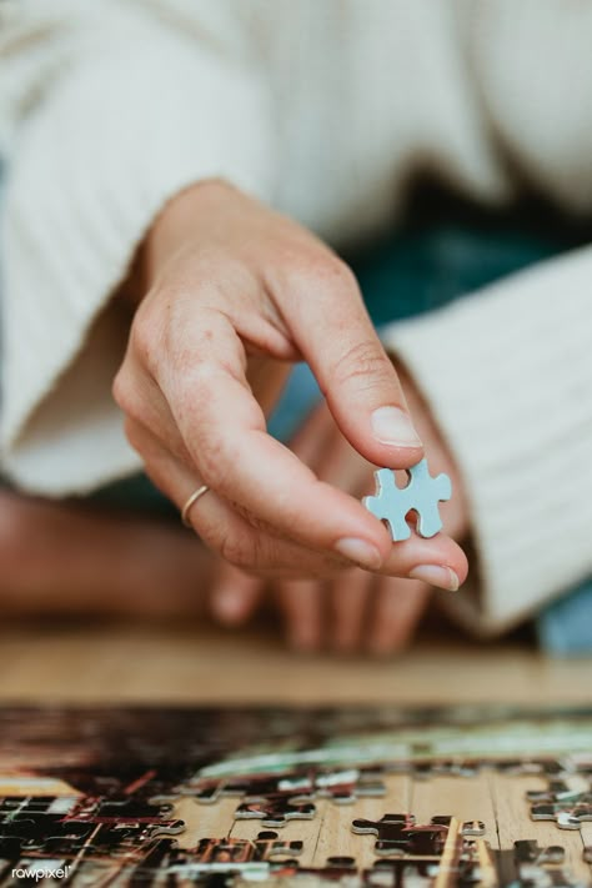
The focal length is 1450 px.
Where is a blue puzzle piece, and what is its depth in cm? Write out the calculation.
Position in the image: (410, 501)
Edges: (366, 507), (451, 495)
Size in the image = √((451 − 366)² + (507 − 495)²) = 86 px
Actual size ≈ 2.2 cm
Depth = focal length × actual size ÷ size in the image = 1450 × 2.2 ÷ 86 = 37.1 cm
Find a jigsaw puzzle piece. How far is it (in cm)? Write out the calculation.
Position in the image: (405, 834)
Edges: (352, 831), (445, 837)
Size in the image = √((445 − 352)² + (837 − 831)²) = 93 px
Actual size ≈ 2.4 cm
Depth = focal length × actual size ÷ size in the image = 1450 × 2.4 ÷ 93 = 37.4 cm
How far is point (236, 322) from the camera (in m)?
0.393
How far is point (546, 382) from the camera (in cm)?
56.4
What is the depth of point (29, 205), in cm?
56.2
